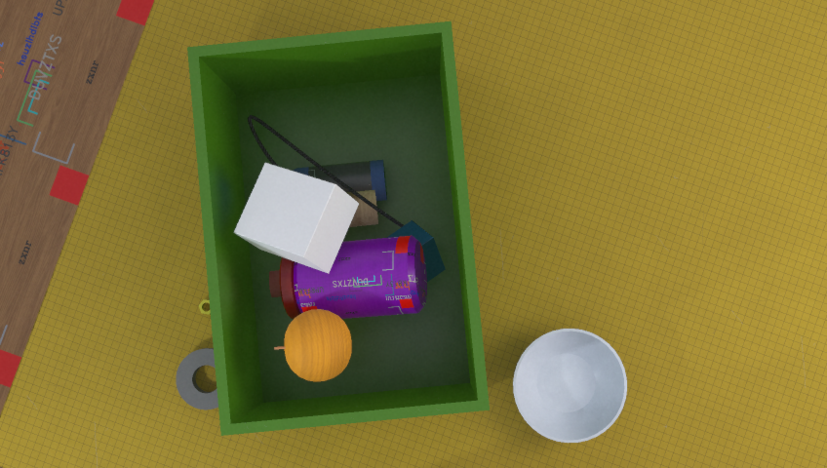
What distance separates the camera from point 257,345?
52.76 inches

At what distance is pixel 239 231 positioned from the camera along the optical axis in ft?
3.745

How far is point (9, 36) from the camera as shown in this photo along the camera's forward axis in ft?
7.073

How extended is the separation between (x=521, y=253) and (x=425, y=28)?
32.5 cm

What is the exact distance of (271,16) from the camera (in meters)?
1.364

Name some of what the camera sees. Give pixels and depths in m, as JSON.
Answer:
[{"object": "box", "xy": [296, 216], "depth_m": 1.122}, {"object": "jar", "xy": [360, 280], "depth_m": 1.152}]

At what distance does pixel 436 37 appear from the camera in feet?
3.797

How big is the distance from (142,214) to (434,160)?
13.59 inches

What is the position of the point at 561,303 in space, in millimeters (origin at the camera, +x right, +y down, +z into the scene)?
(170, 80, 1342)

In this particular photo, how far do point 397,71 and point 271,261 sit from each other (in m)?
0.262

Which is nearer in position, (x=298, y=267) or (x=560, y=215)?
(x=298, y=267)

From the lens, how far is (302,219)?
3.668ft

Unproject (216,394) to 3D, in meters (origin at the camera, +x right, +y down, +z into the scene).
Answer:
(-0.225, 0.182, 1.323)

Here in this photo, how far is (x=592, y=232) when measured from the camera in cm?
134.5

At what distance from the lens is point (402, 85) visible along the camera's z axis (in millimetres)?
1354

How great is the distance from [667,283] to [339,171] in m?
0.398
